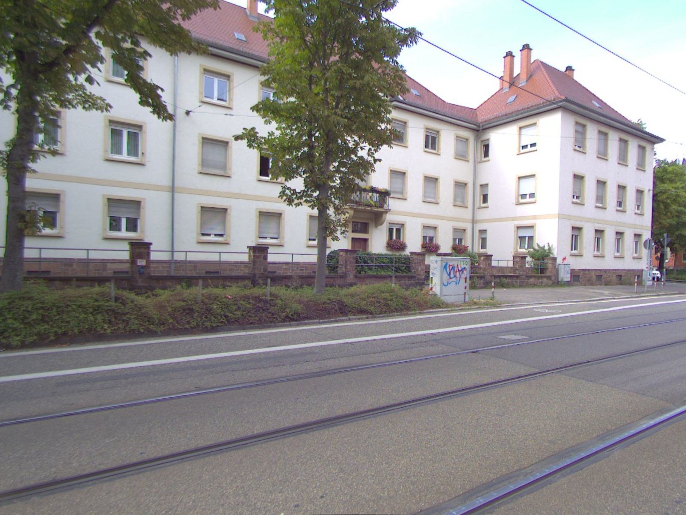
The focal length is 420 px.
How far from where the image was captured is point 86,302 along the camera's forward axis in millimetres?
7773

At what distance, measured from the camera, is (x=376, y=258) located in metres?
17.7

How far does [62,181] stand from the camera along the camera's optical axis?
1648 cm

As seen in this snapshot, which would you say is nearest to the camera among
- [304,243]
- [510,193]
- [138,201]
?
[138,201]

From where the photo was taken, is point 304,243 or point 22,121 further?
point 304,243

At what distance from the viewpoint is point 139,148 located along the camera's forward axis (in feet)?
58.6

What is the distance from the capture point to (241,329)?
821cm

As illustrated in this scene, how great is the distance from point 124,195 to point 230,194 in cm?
434

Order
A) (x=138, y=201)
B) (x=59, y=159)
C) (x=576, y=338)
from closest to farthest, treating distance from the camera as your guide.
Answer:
1. (x=576, y=338)
2. (x=59, y=159)
3. (x=138, y=201)

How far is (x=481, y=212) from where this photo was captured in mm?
28403

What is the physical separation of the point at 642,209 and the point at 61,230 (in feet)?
116

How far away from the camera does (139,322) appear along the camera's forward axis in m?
7.93

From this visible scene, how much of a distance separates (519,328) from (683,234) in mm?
47496

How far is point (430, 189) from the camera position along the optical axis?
26943mm

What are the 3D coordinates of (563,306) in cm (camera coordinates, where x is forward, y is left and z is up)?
(1299, -693, -148)

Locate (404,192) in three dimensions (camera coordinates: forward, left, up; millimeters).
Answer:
(25528, -3737, 3752)

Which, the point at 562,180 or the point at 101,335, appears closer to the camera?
the point at 101,335

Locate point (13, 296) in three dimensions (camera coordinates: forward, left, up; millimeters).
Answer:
(7322, 5543, -630)

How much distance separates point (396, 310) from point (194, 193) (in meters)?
11.8

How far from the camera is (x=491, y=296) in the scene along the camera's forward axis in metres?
14.8

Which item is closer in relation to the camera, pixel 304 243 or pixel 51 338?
pixel 51 338

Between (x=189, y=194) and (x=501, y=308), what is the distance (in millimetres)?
13857

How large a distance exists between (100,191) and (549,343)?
1693 cm
